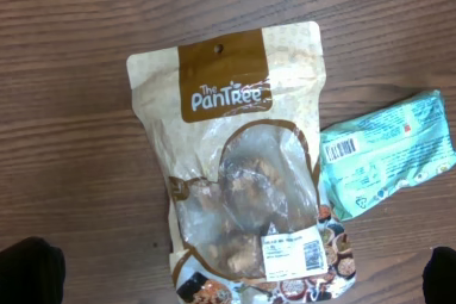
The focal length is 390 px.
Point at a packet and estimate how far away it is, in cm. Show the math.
Pixel: (225, 90)
Endpoints: (220, 37), (269, 303)
Apparent span = sqrt((269 - 220)**2 + (303 - 37)**2) = 270 px
True span ~ 21.4 cm
Distance from the camera = focal length * true span / apparent span = 390 * 21.4 / 270 = 30.9 cm
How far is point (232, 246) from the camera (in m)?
0.306
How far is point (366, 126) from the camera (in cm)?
31.8
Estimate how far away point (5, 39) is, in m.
0.304
